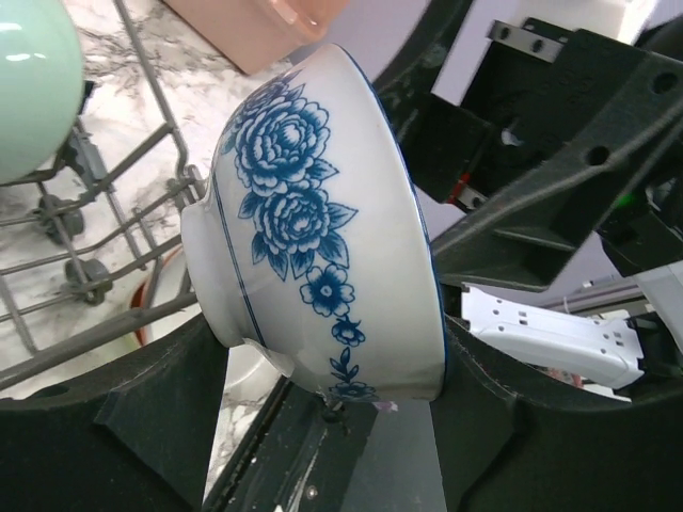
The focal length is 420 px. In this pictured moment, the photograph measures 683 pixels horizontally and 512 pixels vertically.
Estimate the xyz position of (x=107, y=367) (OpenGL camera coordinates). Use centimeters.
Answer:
(-5.2, -2.3, -9.0)

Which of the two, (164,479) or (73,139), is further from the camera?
(73,139)

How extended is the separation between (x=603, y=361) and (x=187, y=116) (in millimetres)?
497

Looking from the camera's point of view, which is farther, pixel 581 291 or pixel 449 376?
pixel 581 291

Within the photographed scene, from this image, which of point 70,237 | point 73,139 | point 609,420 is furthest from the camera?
point 70,237

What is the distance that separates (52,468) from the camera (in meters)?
0.057

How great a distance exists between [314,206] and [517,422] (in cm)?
5.7

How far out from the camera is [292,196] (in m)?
0.093

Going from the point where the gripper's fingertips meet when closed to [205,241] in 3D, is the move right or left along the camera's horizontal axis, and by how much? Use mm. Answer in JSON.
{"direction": "left", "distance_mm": 31}

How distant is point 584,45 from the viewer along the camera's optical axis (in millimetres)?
176

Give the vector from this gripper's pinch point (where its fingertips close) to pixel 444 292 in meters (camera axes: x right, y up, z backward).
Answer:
(0.111, -0.015, -0.292)

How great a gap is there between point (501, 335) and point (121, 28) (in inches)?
19.00

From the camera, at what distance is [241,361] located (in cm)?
32.5

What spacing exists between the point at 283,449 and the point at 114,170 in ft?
0.960

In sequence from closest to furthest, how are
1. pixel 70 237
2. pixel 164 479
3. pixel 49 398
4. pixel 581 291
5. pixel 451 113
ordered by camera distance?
pixel 49 398 → pixel 164 479 → pixel 451 113 → pixel 70 237 → pixel 581 291

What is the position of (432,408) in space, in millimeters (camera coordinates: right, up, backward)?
(26, -43, -123)

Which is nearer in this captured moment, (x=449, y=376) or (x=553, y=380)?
(x=553, y=380)

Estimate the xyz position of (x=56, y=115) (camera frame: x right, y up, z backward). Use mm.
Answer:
(-147, 74, -210)

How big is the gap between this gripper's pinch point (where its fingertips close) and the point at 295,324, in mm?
50

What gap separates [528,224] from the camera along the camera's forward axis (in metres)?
0.169

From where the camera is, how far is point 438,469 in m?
0.584

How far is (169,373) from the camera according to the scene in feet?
0.304

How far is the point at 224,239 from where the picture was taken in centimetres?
10.7

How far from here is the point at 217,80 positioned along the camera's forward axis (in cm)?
48.5

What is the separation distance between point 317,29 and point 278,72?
0.460 ft

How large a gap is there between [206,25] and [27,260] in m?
0.326

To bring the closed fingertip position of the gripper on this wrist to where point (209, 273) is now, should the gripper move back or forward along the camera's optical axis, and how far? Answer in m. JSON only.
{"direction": "back", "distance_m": 0.037}
